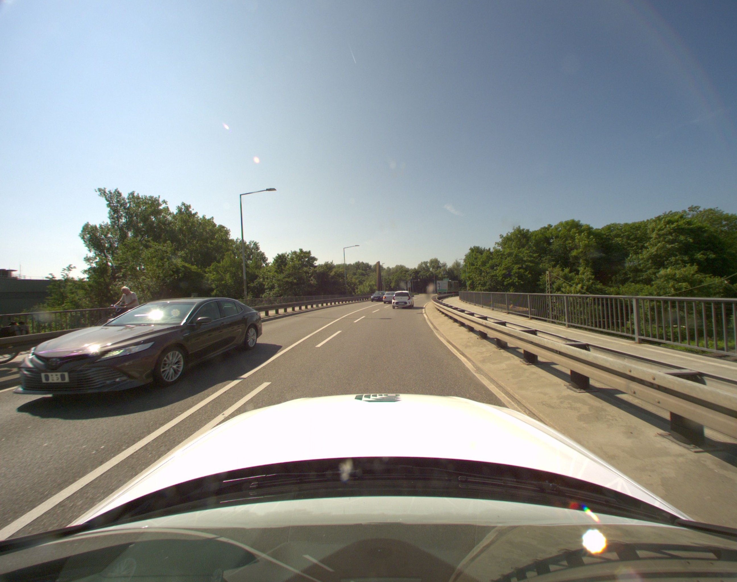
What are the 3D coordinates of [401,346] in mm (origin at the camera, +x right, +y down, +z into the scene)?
(774, 1564, 7665)

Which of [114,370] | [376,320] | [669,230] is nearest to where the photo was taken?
[114,370]

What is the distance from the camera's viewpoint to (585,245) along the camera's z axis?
193 feet

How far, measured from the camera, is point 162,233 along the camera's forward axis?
2361 inches

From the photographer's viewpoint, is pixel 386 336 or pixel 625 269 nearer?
pixel 386 336

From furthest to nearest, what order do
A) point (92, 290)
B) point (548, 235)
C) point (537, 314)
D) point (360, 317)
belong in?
point (548, 235) > point (92, 290) > point (360, 317) > point (537, 314)

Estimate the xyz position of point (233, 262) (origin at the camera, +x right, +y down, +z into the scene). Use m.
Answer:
(-26.18, -5.01, 51.50)

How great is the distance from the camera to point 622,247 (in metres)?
62.5

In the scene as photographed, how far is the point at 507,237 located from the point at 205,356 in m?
76.7

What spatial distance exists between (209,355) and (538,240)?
7755cm

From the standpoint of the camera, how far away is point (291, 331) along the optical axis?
11.0 m

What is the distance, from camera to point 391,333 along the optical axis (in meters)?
10.0

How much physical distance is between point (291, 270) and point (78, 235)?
52176mm

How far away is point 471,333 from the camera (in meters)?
8.71

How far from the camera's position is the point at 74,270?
2340 inches

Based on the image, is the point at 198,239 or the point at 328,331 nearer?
the point at 328,331

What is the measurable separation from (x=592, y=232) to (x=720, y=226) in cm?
2042

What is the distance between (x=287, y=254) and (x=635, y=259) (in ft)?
229

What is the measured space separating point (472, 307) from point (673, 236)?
199 feet

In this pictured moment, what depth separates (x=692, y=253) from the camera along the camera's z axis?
5086 centimetres

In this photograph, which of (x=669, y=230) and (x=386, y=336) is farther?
(x=669, y=230)

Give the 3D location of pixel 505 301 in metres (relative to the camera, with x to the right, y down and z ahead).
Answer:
(6.33, 0.59, 13.28)

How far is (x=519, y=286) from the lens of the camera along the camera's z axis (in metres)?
50.1
